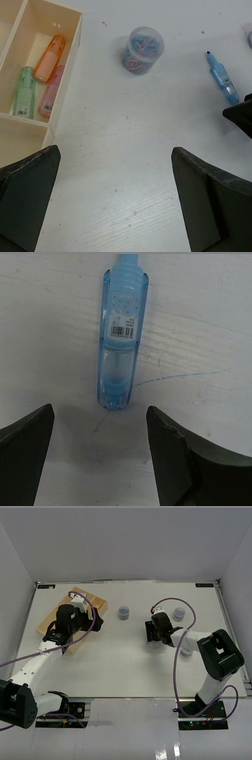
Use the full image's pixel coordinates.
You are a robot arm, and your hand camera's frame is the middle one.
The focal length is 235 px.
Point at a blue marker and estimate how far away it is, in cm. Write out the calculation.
Location: (121, 340)
Edge pixels: (100, 322), (142, 326)
Size in pixels = sqrt((142 - 100)^2 + (326 - 322)^2) = 42 px
Physical size: about 2.5 cm
Depth = focal length * physical size / size in pixels = 235 * 2.5 / 42 = 14.0 cm
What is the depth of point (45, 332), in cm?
15.0
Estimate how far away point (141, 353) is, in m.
0.152
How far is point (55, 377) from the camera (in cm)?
15.4
